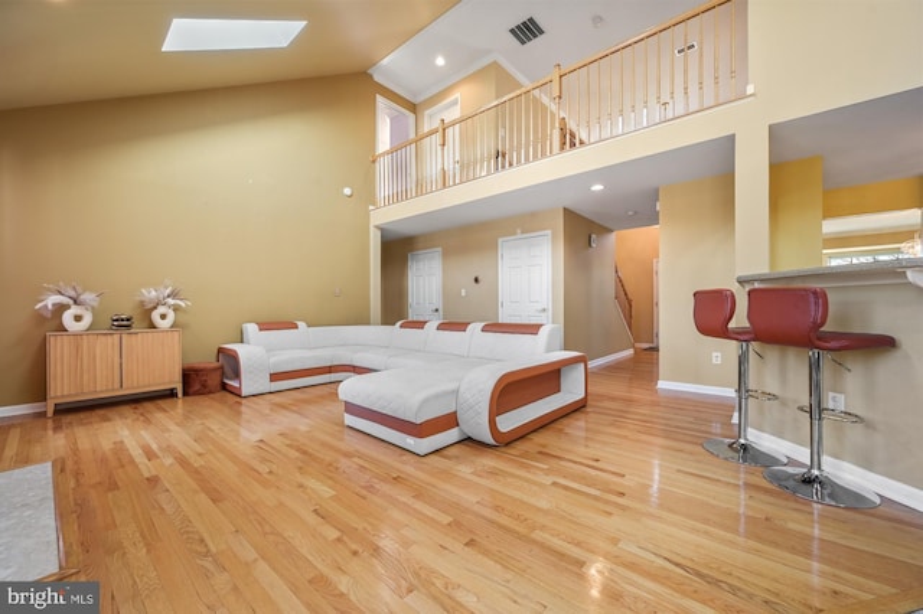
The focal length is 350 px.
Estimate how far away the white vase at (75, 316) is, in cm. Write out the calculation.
Edge pixels: (61, 318), (93, 318)
Real size: about 33.3 cm
Apparent size = 93 - 61 = 32 px
Depth = focal length * real size / apparent size = 350 * 33.3 / 32 = 364.2 cm
